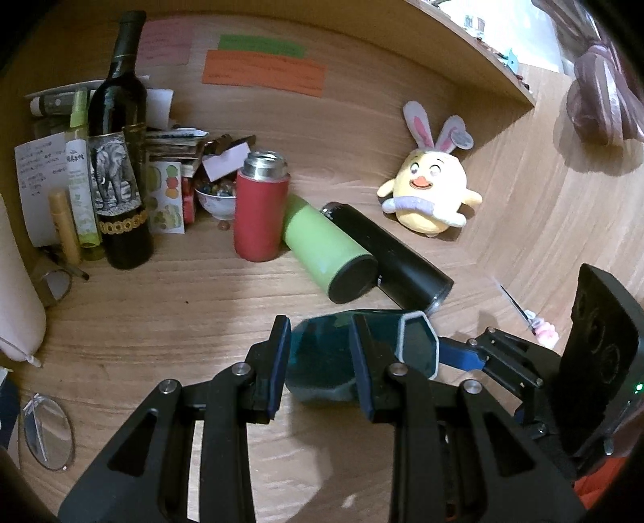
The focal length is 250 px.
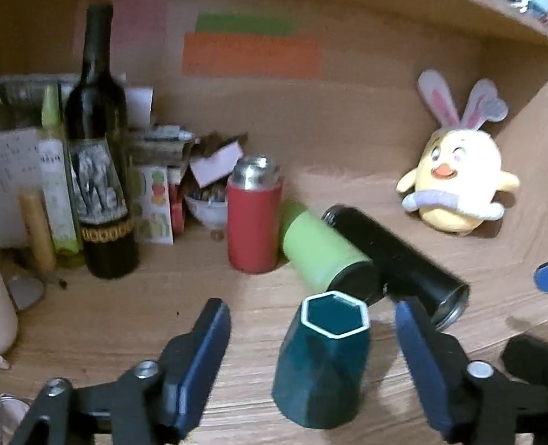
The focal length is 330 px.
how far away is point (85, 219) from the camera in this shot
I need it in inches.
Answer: 12.4in
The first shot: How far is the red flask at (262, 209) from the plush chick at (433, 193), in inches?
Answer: 12.7in
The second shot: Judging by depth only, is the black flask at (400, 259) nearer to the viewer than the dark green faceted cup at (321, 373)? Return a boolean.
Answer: false
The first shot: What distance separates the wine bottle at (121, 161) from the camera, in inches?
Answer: 6.6in
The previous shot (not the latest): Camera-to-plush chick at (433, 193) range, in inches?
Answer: 16.4in
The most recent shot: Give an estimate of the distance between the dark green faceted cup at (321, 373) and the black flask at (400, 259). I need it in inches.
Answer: 7.1in
